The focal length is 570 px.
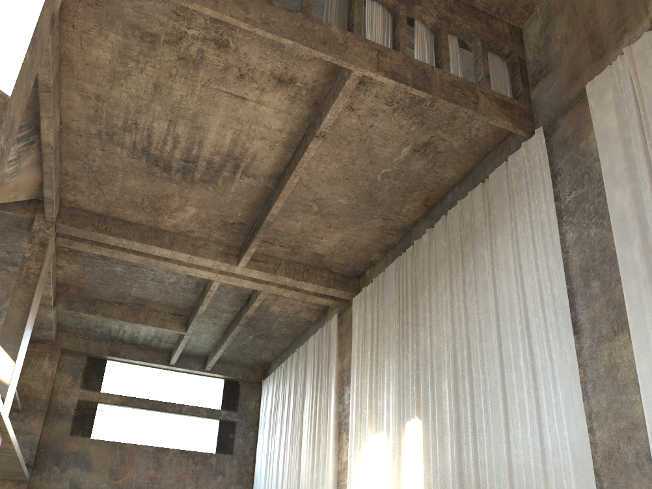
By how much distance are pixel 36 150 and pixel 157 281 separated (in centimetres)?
601

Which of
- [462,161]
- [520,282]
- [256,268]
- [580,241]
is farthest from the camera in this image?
[256,268]

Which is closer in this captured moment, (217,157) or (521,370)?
(521,370)

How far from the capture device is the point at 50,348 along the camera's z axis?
21095 mm

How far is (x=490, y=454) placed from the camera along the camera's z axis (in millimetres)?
9167

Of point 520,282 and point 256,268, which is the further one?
point 256,268

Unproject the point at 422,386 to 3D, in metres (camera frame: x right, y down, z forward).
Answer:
(2.02, 2.94, 11.63)

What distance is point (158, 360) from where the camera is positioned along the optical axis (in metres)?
22.4

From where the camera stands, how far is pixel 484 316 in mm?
10338

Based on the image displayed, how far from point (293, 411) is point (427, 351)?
843 cm

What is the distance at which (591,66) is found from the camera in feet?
32.3

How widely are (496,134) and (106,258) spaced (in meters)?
11.1

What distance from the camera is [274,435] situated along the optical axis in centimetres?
2005

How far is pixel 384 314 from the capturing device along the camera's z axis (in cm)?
1425

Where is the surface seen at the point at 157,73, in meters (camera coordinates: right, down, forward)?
(-2.99, -3.00, 10.69)

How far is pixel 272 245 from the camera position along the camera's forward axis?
15.5 meters

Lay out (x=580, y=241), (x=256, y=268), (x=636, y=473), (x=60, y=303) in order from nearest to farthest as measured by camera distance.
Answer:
(x=636, y=473) < (x=580, y=241) < (x=256, y=268) < (x=60, y=303)

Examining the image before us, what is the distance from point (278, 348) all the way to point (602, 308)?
1525cm

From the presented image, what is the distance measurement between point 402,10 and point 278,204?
4.54 meters

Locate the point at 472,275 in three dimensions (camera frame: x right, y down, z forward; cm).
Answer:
(284, 61, 1109)

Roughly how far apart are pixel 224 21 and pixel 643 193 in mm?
6442

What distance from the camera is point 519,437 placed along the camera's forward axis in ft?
28.4

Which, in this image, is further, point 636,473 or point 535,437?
point 535,437
